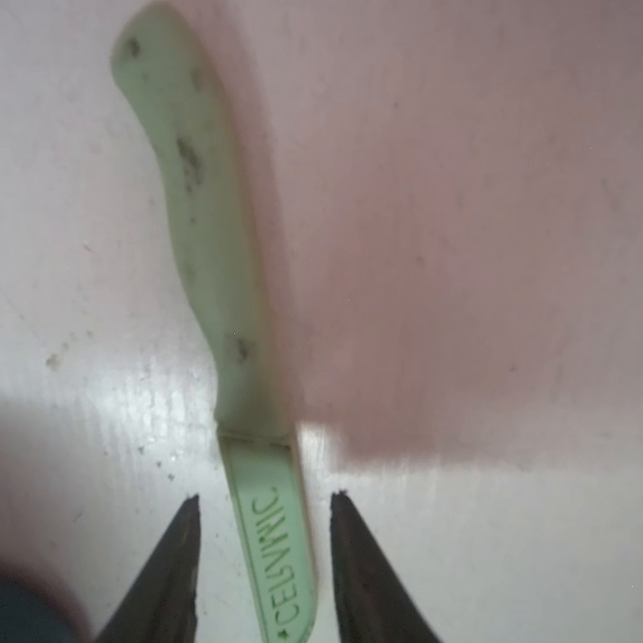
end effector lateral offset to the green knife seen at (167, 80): Left: 2.1 centimeters
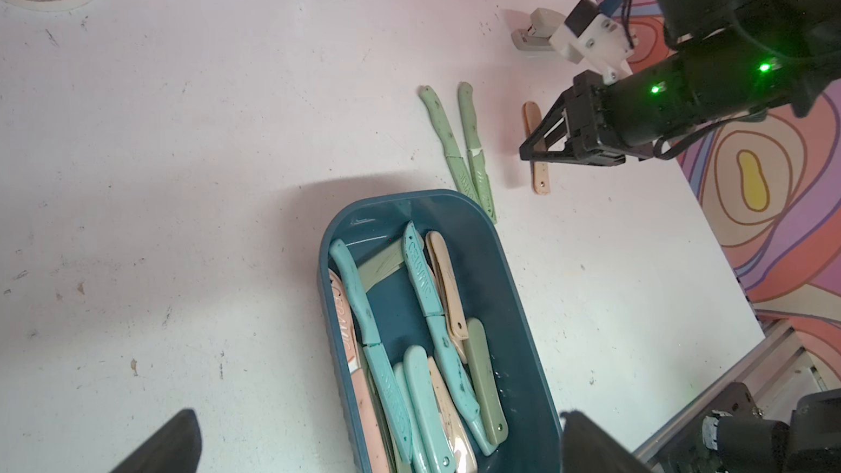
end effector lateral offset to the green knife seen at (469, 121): Right: 11.1 centimeters
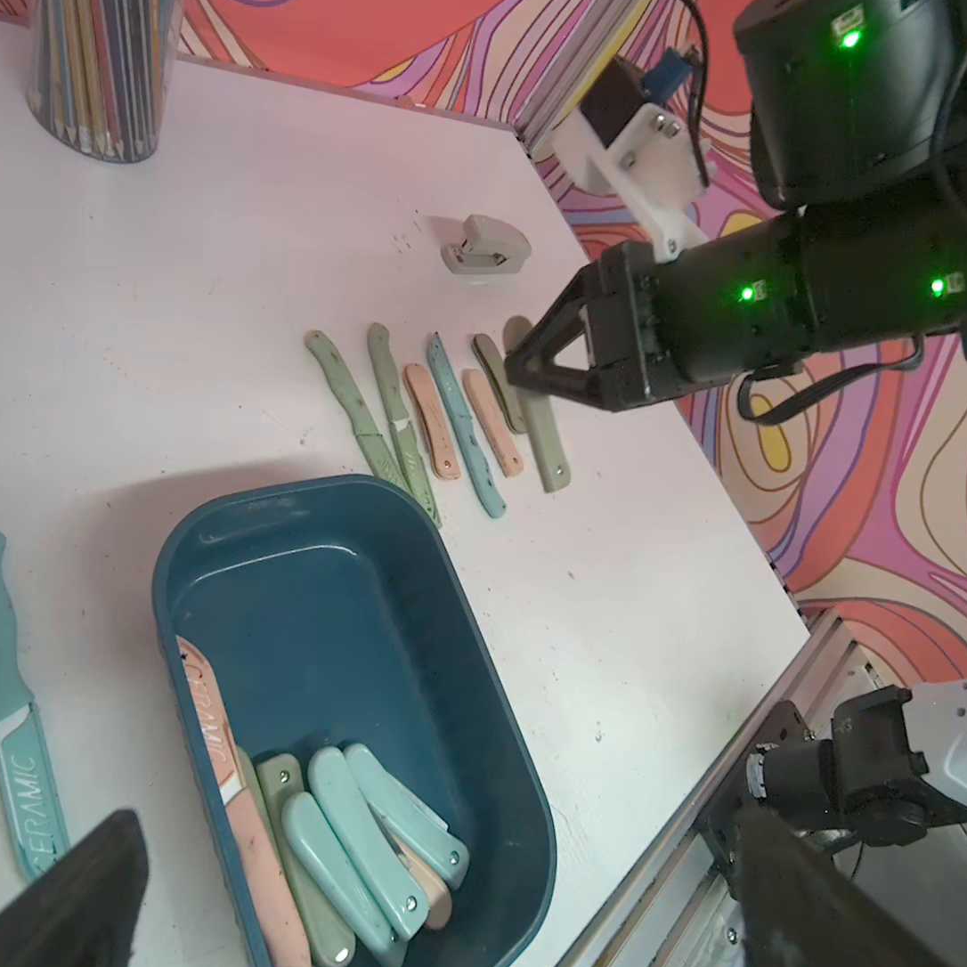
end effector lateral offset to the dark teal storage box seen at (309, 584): Left: 7.5 centimeters
